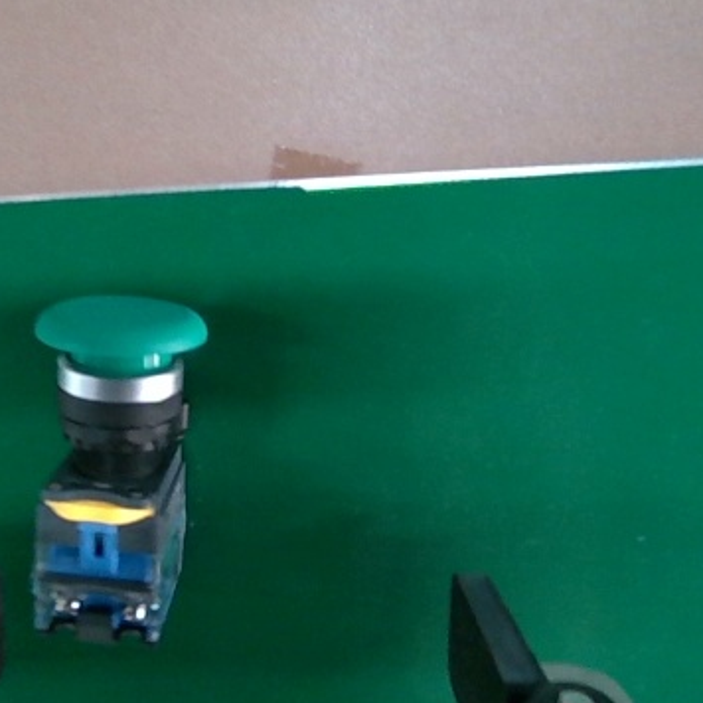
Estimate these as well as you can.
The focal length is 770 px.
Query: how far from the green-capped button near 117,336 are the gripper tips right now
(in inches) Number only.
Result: 2.4
